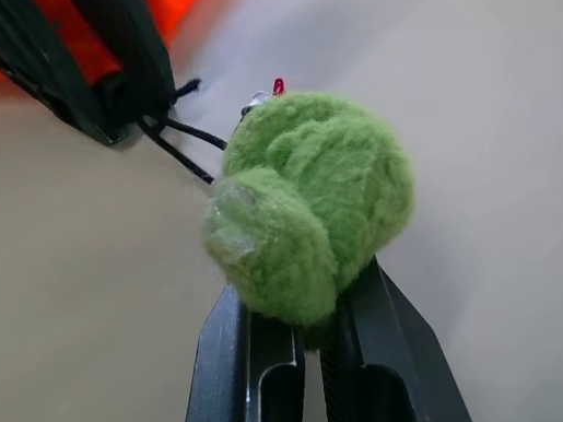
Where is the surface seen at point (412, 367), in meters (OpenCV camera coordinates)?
(0.018, 0.022, 0.061)

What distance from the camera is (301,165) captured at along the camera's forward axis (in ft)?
0.231

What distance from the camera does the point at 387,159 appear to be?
7.0 cm

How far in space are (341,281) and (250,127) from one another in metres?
0.032

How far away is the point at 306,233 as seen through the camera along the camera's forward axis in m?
0.062

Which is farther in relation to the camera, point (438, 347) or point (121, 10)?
point (121, 10)

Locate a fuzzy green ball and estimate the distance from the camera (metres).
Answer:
[313,201], 0.068 metres

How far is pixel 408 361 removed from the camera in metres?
0.061

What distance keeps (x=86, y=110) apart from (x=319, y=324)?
0.336 ft

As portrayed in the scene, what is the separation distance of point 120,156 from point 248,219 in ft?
0.313

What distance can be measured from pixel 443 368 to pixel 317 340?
0.019 meters

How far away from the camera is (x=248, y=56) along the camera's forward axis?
0.571ft

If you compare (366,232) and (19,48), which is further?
(19,48)

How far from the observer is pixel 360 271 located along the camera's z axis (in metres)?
0.074

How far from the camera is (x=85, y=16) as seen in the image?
138mm

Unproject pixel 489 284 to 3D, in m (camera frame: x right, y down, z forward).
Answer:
(0.053, 0.019, 0.113)

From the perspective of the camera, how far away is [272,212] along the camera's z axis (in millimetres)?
61
